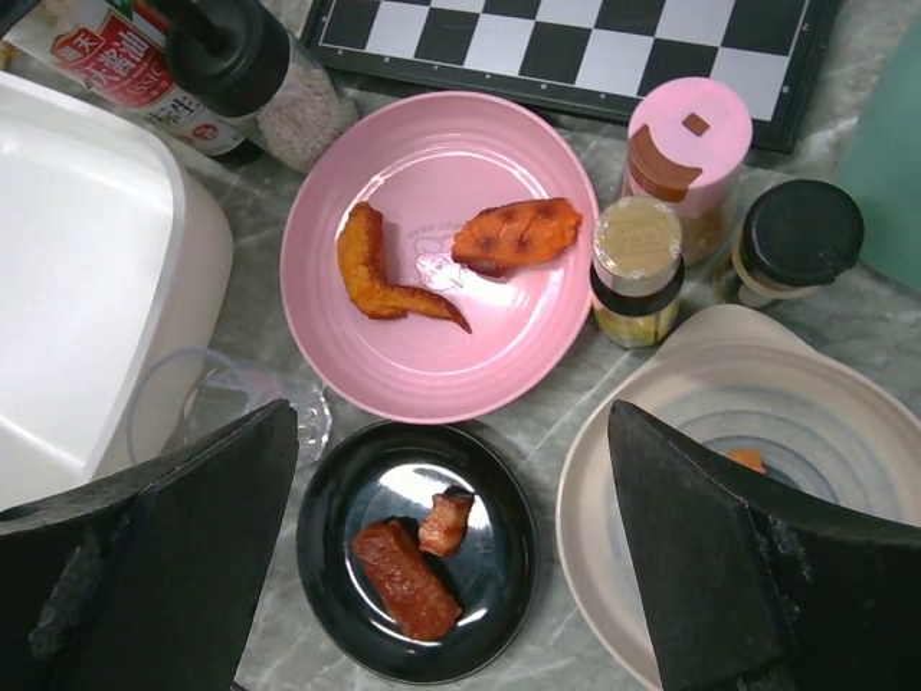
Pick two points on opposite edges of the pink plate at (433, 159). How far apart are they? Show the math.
Actual span ≈ 19.7 cm
Opposite edges: (421, 421), (453, 92)
Span in the image = sqrt((453 - 421)^2 + (421 - 92)^2) = 331 px
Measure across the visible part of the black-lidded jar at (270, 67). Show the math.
Actual span ≈ 5.8 cm
Opposite edges: (222, 117), (297, 41)
Span in the image = sqrt((297 - 222)^2 + (117 - 41)^2) = 107 px
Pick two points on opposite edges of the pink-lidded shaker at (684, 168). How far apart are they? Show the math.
Actual span ≈ 4.4 cm
Opposite edges: (627, 154), (735, 181)
Span in the image = sqrt((735 - 627)^2 + (181 - 154)^2) = 111 px
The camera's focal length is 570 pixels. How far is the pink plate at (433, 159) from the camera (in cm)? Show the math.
Depth = focal length * actual span / span in the image = 570 * 19.7 / 331 = 33.9 cm
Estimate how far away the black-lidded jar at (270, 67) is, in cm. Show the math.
Depth = focal length * actual span / span in the image = 570 * 5.8 / 107 = 30.9 cm
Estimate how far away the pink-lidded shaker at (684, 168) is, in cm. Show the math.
Depth = focal length * actual span / span in the image = 570 * 4.4 / 111 = 22.6 cm
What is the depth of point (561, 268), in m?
0.33
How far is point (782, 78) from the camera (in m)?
0.29
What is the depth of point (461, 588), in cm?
33.1
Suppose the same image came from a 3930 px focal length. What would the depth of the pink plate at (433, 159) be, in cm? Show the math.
Depth = focal length * actual span / span in the image = 3930 * 19.7 / 331 = 233.9 cm
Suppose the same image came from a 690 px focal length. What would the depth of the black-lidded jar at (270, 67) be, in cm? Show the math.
Depth = focal length * actual span / span in the image = 690 * 5.8 / 107 = 37.4 cm
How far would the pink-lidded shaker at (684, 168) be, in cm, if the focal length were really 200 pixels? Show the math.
Depth = focal length * actual span / span in the image = 200 * 4.4 / 111 = 7.9 cm
